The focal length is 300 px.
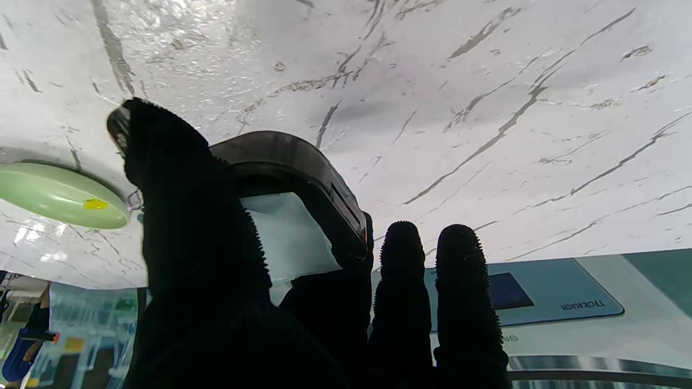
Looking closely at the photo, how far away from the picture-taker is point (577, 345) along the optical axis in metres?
0.434

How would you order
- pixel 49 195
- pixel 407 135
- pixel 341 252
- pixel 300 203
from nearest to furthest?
pixel 300 203 → pixel 341 252 → pixel 407 135 → pixel 49 195

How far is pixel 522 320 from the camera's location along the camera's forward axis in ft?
1.574

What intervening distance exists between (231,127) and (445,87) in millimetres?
118

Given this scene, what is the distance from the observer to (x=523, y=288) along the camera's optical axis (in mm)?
504

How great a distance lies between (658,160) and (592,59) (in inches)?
4.10

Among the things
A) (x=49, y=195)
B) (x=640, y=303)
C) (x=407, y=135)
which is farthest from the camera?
(x=640, y=303)

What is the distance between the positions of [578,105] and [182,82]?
0.639 feet

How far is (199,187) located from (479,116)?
0.140 m

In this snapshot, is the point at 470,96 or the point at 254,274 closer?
the point at 254,274

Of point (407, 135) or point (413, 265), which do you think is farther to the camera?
point (407, 135)

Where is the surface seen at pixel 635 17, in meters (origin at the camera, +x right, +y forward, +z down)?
(0.109, 0.105, -0.068)

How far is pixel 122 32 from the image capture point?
4.90 inches

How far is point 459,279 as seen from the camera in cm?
12.5

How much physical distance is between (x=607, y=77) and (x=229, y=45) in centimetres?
16.6

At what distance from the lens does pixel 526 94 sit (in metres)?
0.138

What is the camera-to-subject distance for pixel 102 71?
14.4cm

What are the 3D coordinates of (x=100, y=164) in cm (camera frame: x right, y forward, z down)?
(-17.6, 22.1, -2.9)

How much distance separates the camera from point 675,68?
12.0 centimetres

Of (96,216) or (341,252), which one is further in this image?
(96,216)

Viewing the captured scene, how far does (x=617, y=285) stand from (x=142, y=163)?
0.631 m

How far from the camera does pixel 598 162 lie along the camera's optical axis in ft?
0.577

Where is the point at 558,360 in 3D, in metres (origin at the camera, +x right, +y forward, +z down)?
(0.331, 0.433, 0.232)
